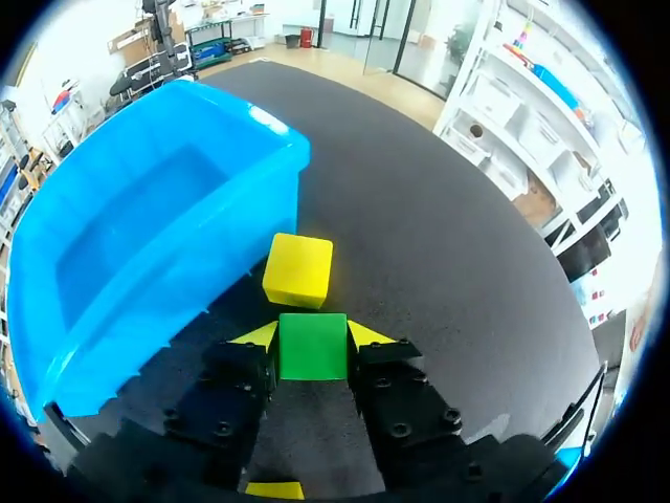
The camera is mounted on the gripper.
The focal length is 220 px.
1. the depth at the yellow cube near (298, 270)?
10.0 cm
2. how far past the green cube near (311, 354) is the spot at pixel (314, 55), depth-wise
213.1 cm
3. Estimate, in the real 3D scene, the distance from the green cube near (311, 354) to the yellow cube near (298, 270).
3.9 cm
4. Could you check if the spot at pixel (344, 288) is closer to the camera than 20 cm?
yes
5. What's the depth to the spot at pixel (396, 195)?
15.9 cm
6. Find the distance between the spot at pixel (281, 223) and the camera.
11.4 cm
